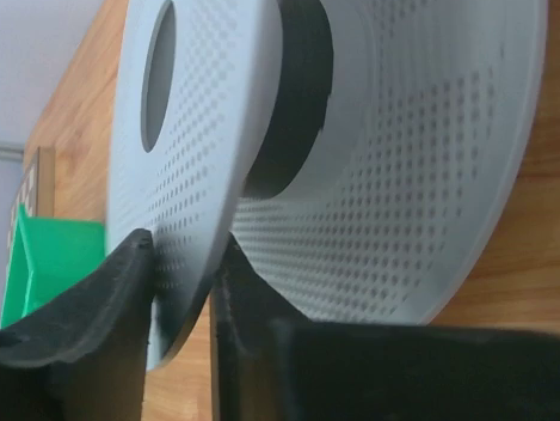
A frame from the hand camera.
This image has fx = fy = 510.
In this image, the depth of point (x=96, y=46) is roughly 56.0 centimeters.
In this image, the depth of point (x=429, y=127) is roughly 15.5 centimeters.
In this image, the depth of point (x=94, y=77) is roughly 55.5 centimeters.
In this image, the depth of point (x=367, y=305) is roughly 16.9 centimeters.
